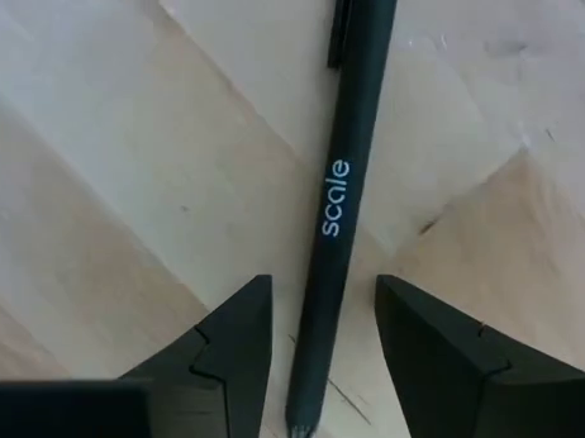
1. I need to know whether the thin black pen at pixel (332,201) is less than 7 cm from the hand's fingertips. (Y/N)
Y
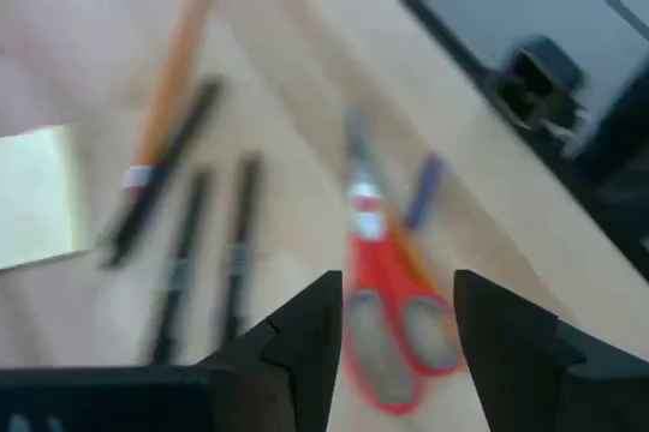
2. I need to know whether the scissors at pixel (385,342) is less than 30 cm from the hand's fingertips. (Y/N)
Y
